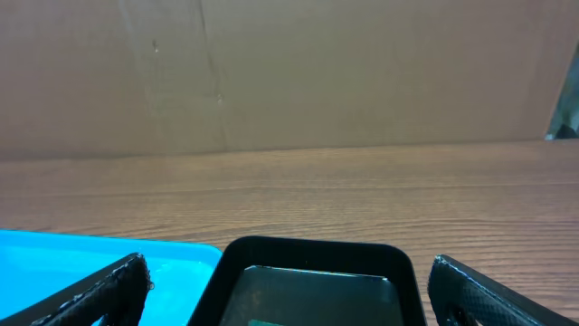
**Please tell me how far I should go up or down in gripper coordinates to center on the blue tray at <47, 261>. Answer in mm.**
The gripper should go 196 millimeters down.

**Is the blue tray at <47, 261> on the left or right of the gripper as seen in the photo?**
Left, judging by the image.

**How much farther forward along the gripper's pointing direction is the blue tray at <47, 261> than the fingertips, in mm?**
Around 209 millimeters to go.

